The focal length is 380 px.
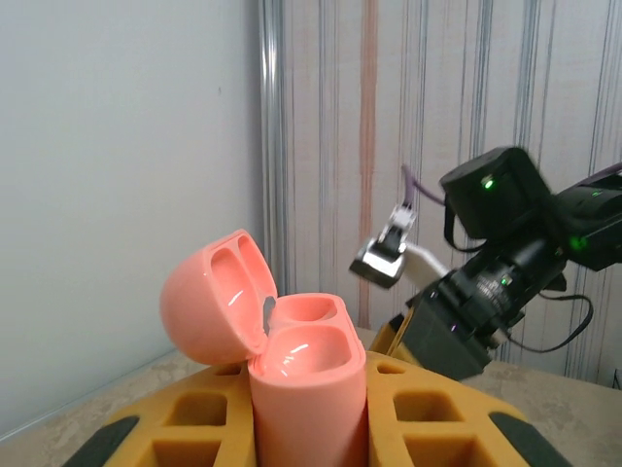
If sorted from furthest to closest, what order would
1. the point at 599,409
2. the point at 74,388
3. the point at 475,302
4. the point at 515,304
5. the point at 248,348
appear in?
the point at 74,388 > the point at 599,409 > the point at 515,304 > the point at 475,302 > the point at 248,348

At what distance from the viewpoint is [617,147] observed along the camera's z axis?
23.97 inches

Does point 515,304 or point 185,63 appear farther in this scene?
point 185,63

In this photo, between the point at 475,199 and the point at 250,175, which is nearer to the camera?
the point at 475,199

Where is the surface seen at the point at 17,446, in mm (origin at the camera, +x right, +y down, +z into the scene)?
(-377, 279, 488)

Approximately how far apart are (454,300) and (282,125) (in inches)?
29.97

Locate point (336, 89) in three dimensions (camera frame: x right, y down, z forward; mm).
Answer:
(67, -317, 852)

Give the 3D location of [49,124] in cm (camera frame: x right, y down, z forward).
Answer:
(-40.1, -16.6, 58.3)

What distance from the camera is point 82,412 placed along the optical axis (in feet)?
1.817

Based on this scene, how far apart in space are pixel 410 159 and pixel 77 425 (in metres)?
0.734

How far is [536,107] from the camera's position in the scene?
2.162 ft

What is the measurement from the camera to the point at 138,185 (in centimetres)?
72.5

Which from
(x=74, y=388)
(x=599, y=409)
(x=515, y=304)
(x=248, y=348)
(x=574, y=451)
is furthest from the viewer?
(x=74, y=388)

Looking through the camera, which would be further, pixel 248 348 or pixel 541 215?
pixel 541 215

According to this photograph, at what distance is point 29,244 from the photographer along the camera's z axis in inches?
22.91

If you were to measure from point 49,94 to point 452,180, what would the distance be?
606 mm

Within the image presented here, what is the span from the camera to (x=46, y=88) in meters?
0.573

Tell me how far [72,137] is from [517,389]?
82.6 cm

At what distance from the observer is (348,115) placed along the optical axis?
84.8 cm

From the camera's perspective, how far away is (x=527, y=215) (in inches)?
12.02

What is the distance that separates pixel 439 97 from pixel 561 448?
602 mm

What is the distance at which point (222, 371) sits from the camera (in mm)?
78
